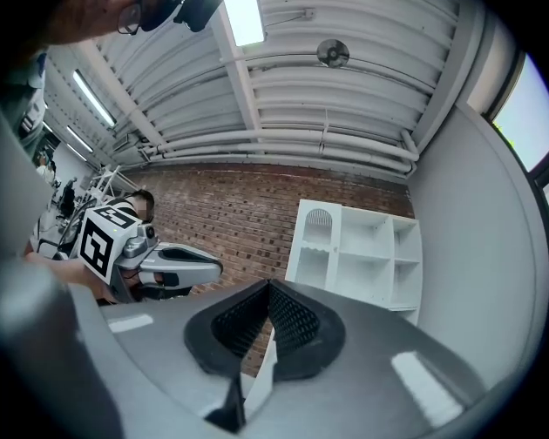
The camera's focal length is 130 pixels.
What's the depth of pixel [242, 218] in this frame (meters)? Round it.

About 1.28 meters.

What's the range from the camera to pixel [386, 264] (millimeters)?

About 723 millimeters.

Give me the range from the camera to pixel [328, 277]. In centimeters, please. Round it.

About 72 centimeters.

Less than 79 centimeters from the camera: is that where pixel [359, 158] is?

No.

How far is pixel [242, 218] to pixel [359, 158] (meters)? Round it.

About 1.26 meters.

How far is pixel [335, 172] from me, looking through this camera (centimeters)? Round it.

About 134 centimeters.

